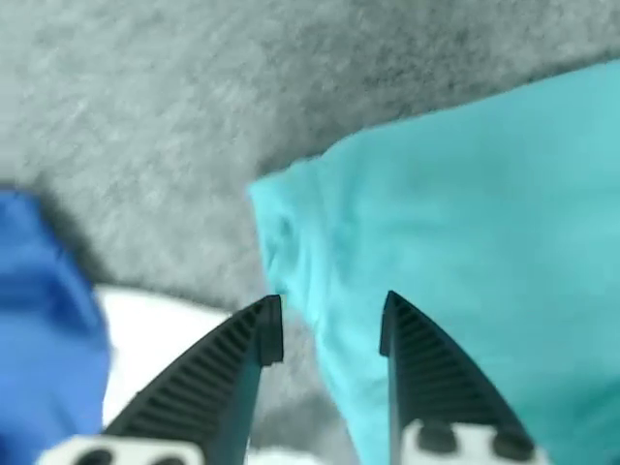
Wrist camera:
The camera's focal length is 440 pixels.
In this image, the depth of the surface at (271, 447) is roughly 215 millimeters.
The image puts the surface at (158, 221) at a depth of 194 millimeters.
In the real scene, the surface at (85, 369) and the surface at (72, 418) are separated by 27 millimeters, point to point.
The straight-line distance between the surface at (420, 73) and the surface at (271, 447) is 184 millimeters.
The surface at (165, 170) appears at a camera distance of 189 millimeters.
In camera coordinates, the surface at (85, 369) has a depth of 191 millimeters.
